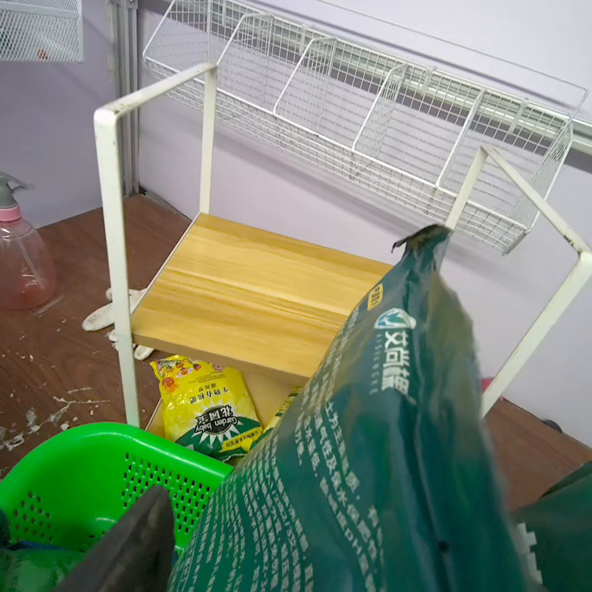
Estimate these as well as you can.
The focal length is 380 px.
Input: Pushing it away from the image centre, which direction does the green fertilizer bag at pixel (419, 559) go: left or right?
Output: right
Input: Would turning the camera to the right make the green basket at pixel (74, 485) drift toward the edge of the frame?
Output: yes
